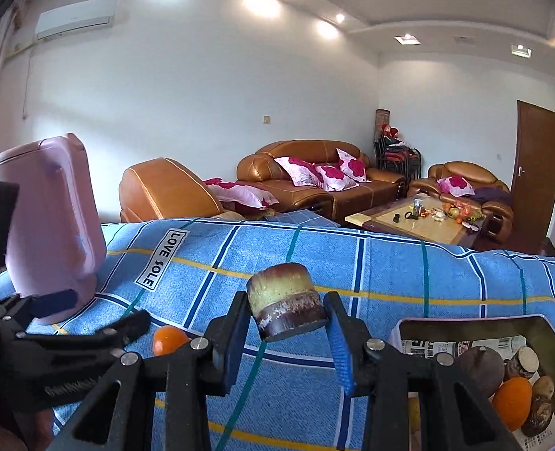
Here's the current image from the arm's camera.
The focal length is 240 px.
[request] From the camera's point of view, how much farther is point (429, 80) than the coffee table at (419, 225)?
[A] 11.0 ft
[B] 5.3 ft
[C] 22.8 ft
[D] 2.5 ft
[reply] B
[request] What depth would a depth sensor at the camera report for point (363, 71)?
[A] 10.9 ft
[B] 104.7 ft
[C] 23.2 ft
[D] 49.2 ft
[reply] A
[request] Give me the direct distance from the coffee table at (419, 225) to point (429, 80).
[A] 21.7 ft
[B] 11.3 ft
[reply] B
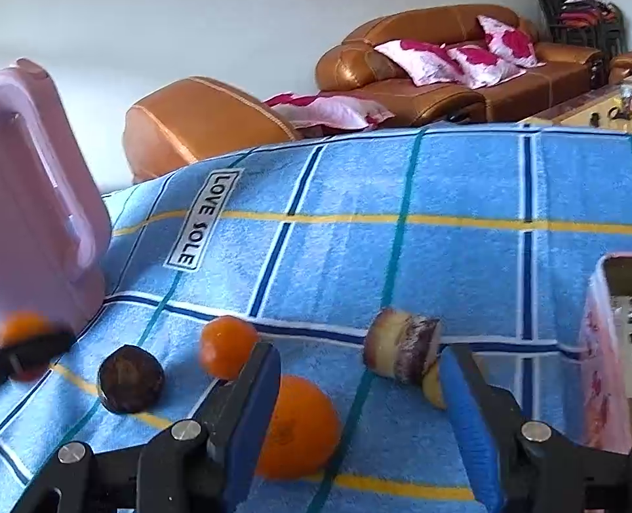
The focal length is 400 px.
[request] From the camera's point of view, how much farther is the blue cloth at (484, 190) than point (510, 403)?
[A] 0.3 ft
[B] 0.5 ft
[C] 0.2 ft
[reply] B
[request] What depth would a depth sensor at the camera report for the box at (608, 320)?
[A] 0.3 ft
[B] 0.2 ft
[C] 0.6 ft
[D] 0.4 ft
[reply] D
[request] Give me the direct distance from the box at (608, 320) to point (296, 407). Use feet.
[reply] 0.4 ft
